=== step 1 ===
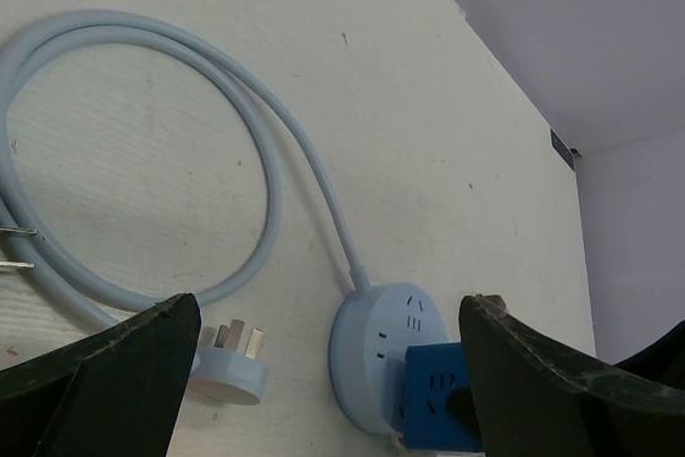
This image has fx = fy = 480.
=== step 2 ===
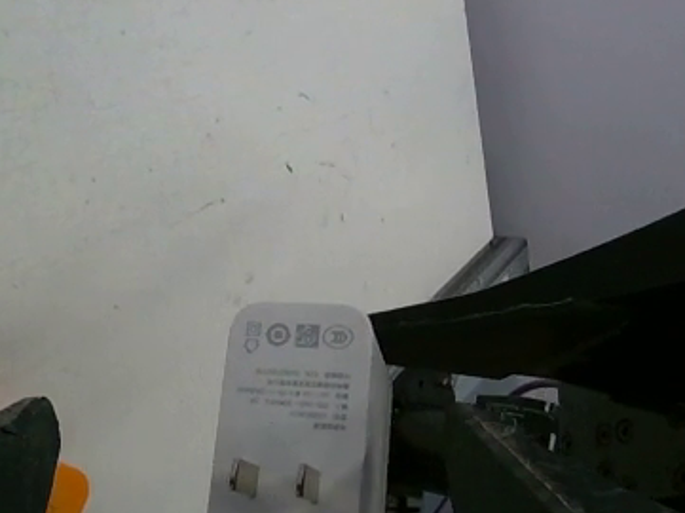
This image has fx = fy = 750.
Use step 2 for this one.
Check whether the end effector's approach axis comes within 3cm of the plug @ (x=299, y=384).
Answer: yes
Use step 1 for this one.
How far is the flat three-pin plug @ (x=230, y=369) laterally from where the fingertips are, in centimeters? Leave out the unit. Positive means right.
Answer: -4.6
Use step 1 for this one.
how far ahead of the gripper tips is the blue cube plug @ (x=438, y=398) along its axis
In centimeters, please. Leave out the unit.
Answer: 2.5
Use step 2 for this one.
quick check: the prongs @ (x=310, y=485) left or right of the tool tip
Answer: right
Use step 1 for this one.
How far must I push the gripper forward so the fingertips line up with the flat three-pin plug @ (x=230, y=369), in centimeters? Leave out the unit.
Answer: 1.3
